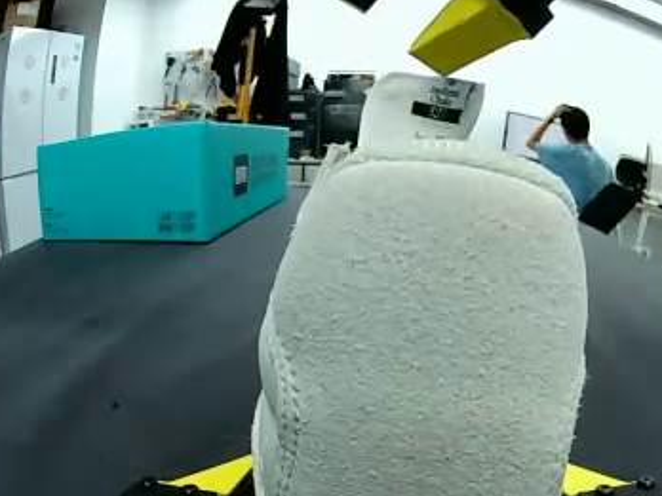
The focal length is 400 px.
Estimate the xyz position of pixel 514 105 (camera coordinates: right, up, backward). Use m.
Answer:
(1.398, 1.191, -2.836)

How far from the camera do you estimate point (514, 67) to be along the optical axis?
2764 millimetres

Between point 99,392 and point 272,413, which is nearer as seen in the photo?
point 272,413

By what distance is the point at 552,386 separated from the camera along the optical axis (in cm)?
5.3

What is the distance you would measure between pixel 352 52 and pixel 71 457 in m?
3.287

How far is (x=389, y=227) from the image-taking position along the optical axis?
6.2cm

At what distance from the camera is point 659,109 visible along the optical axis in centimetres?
254.8

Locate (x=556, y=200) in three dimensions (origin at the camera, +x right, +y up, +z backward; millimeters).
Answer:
(38, 9, -62)

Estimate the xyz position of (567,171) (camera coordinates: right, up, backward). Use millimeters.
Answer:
(1321, 483, -1991)

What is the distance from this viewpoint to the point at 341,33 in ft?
9.638

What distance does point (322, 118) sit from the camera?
8.847 feet

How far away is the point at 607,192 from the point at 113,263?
2154 millimetres

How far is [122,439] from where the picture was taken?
0.148 metres

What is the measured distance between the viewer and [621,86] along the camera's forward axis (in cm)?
259.3

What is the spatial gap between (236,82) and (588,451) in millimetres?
2676

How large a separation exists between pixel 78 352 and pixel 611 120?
3.693 meters

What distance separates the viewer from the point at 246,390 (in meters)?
0.191

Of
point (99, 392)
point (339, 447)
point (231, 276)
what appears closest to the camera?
point (339, 447)

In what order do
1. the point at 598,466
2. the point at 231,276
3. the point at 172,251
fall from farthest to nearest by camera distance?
the point at 172,251
the point at 231,276
the point at 598,466

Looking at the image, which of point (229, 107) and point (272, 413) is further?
point (229, 107)

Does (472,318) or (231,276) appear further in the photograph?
(231,276)

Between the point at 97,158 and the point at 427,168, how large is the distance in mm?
509

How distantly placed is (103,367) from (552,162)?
2404mm
